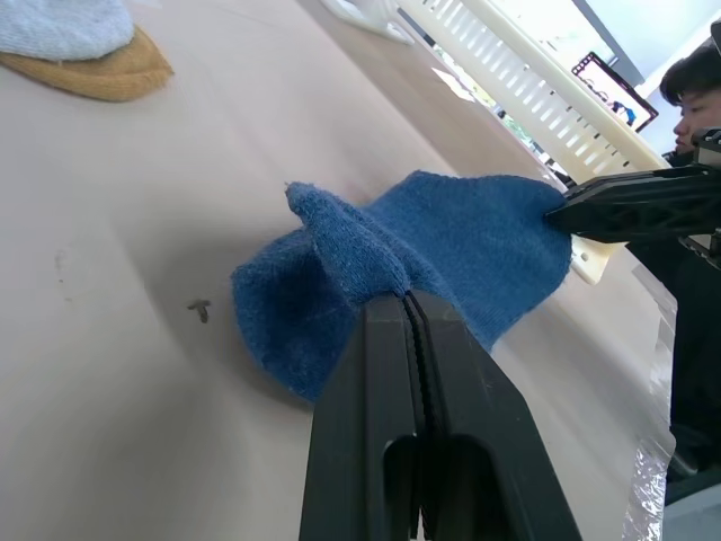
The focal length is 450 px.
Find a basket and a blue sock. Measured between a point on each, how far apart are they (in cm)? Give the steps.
Basket: at (531, 90), depth ~ 32.8 cm
Blue sock: at (451, 248), depth ~ 19.2 cm
Offset across the image ~ 15.4 cm
Depth offset = 32.8 - 19.2 = 13.6 cm
Straight-line distance = sqrt(offset across the image**2 + depth offset**2) = sqrt(15.4**2 + 13.6**2) = 20.5 cm
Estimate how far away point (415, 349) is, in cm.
7.4
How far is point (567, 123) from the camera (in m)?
0.32
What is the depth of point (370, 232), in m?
0.11
